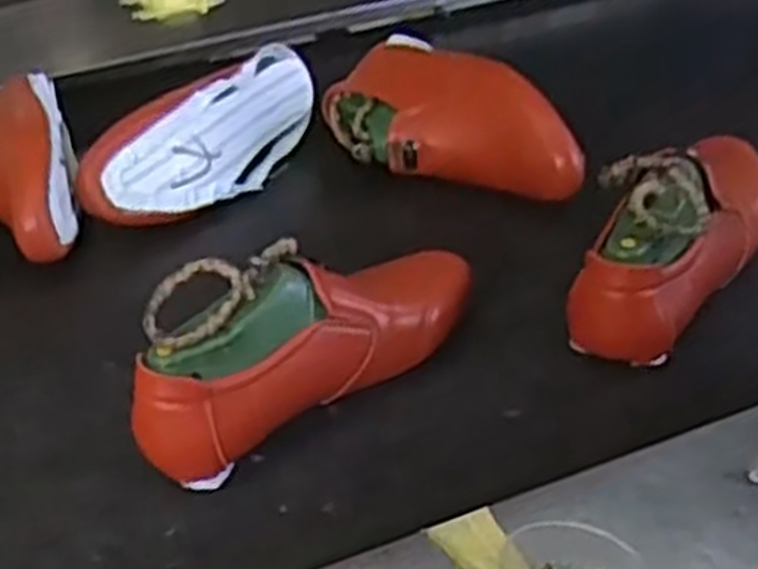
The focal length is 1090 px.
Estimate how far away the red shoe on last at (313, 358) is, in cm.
67.6
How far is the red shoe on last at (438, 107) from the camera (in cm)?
88.7
